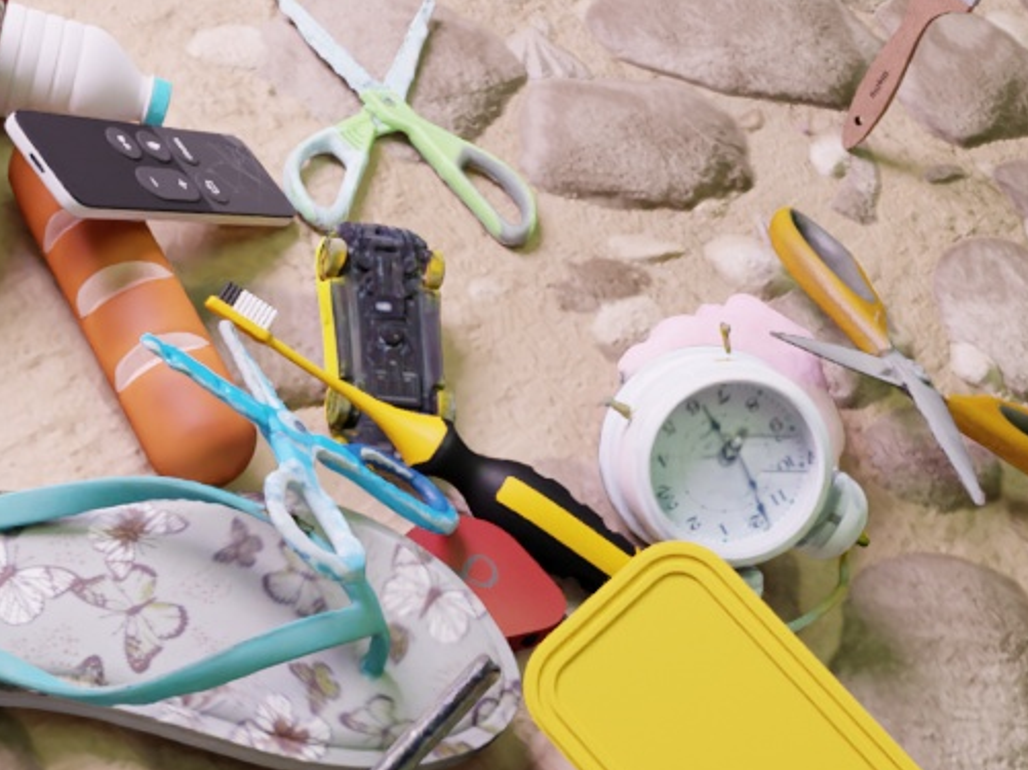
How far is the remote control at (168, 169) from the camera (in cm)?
70.0
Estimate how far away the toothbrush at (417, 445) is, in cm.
68.2
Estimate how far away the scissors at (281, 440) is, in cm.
62.4
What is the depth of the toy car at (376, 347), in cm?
71.6
